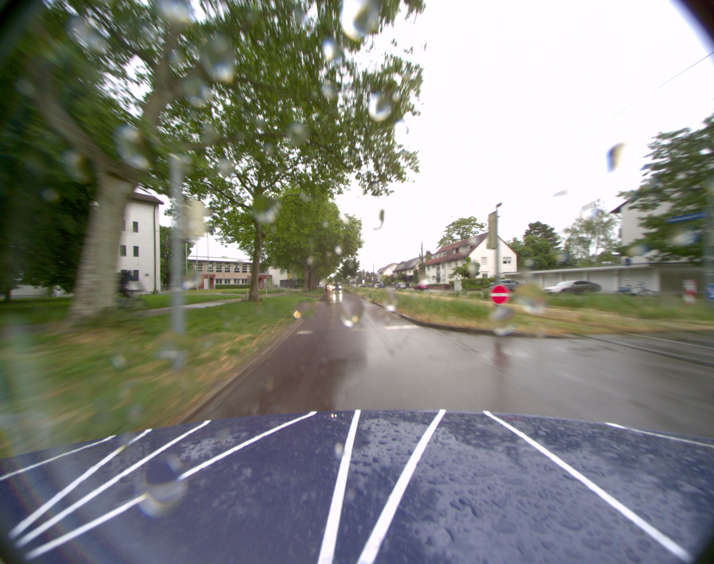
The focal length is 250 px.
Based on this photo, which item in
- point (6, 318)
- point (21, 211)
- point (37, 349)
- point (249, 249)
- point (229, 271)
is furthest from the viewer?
point (229, 271)

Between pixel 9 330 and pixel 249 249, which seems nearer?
pixel 9 330

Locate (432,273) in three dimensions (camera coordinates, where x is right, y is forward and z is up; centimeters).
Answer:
(1892, 6403, 299)

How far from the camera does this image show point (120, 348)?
513 centimetres

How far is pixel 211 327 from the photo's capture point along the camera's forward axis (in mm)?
8314

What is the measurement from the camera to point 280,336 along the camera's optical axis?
8088 millimetres

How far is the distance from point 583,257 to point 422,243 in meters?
27.4

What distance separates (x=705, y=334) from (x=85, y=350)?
15.2 metres

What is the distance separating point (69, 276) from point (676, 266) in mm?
38238

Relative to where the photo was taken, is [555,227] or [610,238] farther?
[555,227]

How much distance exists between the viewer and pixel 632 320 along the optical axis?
958 centimetres

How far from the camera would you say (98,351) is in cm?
520

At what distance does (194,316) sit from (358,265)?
3489cm

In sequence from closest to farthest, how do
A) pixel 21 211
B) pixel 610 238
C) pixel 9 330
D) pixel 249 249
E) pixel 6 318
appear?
pixel 9 330 → pixel 21 211 → pixel 6 318 → pixel 249 249 → pixel 610 238

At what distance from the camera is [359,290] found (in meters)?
33.9

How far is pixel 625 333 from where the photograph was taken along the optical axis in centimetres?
711

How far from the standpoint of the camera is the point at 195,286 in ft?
206

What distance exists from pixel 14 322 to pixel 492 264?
5323 centimetres

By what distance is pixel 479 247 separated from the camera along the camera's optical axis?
4668cm

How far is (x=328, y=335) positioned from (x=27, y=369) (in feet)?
19.6

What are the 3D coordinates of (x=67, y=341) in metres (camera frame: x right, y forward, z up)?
(-6.17, 5.33, -1.19)

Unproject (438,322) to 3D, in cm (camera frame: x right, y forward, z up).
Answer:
(273, 855, -127)
